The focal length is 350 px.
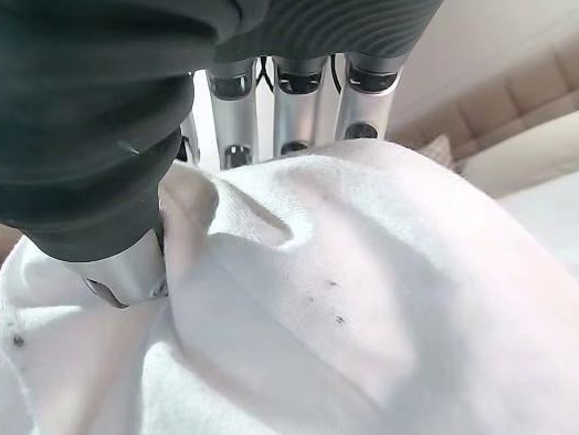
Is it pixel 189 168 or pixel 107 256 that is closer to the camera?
pixel 107 256

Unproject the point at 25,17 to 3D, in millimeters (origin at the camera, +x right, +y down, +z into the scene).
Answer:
(-39, -30, 48)

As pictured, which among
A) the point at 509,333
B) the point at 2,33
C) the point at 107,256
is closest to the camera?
the point at 2,33

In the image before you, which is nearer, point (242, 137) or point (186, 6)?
point (186, 6)

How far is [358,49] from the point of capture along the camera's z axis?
90 millimetres

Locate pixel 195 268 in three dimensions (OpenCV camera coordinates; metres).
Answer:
(-0.024, 0.013, 0.087)

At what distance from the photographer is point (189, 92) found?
0.075 m

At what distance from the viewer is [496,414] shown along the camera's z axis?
0.094 m

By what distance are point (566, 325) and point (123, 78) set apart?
12.9 centimetres

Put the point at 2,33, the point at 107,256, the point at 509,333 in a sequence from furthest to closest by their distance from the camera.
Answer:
the point at 509,333
the point at 107,256
the point at 2,33

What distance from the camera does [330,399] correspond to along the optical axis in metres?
0.092

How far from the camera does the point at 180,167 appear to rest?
0.111m

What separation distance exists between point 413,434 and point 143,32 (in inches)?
4.36

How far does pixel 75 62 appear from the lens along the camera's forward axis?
5.3cm

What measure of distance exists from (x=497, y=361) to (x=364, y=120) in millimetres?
80

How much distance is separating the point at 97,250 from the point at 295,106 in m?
0.074

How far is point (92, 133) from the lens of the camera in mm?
61

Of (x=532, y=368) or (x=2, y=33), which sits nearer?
(x=2, y=33)

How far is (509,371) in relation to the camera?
0.098 m

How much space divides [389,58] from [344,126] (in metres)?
0.025

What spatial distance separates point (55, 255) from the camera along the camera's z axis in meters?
0.070

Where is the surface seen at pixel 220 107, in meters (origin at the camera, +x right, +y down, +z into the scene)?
(-0.022, -0.035, 0.110)

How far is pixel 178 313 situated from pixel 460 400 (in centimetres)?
7.7
